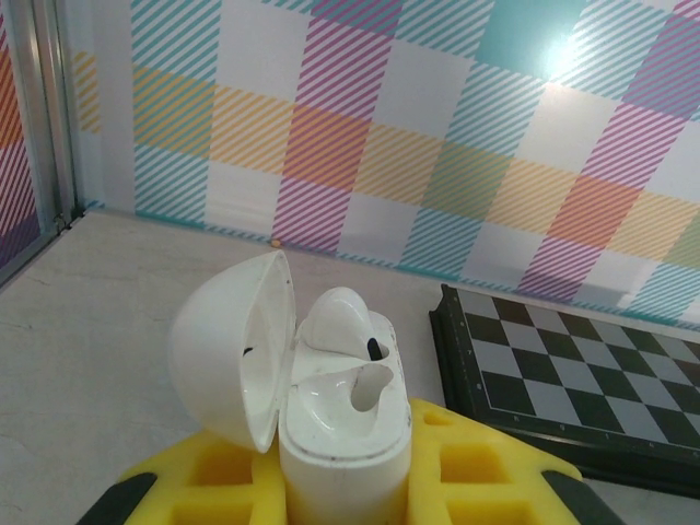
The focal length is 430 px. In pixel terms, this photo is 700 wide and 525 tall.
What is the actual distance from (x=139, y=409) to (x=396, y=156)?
37.2 cm

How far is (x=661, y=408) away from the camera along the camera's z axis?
0.389m

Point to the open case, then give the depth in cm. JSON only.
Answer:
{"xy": [345, 432], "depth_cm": 6.2}

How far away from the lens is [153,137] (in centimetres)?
49.9

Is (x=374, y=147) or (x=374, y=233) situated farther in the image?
(x=374, y=233)

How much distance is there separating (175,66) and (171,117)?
56 millimetres

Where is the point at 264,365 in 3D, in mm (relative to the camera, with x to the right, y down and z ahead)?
(-13, 17, 72)

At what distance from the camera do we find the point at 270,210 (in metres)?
0.548

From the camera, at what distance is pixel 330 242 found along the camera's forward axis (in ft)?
1.880

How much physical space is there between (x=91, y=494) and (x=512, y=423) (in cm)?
29.5

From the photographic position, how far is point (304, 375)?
0.072 metres

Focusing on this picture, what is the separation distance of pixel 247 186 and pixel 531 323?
1.190 feet

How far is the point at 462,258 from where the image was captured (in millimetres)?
585

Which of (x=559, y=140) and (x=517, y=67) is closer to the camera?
(x=517, y=67)

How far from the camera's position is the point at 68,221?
0.522 meters

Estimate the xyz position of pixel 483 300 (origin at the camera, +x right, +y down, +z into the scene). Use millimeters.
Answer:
(153, 40, 468)

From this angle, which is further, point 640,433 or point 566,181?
point 566,181

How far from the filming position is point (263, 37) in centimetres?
44.4
